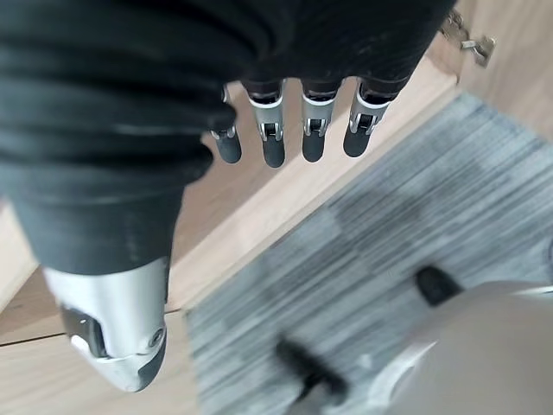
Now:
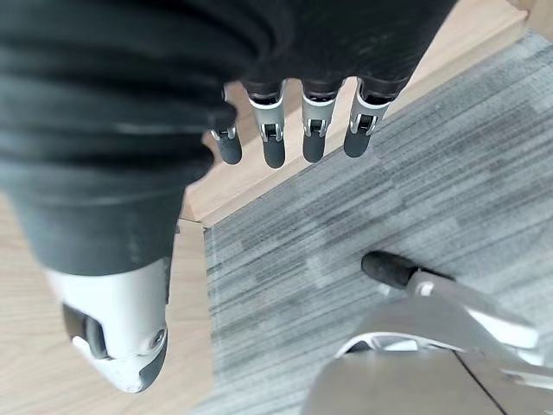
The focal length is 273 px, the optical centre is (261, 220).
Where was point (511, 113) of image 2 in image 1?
[460, 174]
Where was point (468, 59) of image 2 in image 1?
[408, 126]
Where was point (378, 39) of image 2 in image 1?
on the gripper
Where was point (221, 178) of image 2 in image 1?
[193, 260]
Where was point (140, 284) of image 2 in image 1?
on the gripper
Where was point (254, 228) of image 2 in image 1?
[233, 305]
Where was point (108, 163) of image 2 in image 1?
on the gripper
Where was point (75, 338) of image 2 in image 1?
on the gripper
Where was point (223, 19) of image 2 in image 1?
on the gripper
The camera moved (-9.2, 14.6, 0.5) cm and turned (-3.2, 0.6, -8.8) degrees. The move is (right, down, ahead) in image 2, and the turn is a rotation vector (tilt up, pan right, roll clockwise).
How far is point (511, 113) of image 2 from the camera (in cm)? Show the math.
Same point in image 1: (460, 174)
Lens distortion: small
Corrected for the turn = (460, 174) rotated by (3.2, -0.6, 8.8) degrees = (463, 190)
Shift in y = 190 − 113 = 77 px
Pixels from centre = 190 − 220 = -30 px
Depth = (focal length × move down − pixels from centre × move ahead) ÷ shift = (273 × 14.6 − (-30) × 0.5) ÷ 77 = (3985.8 − (-15)) ÷ 77 = 4000.8 ÷ 77 = 52.0 cm
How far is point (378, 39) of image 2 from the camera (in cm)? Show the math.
Same point in image 1: it moves with the camera, so can't triangulate
Estimated depth ≈ 6.4 cm
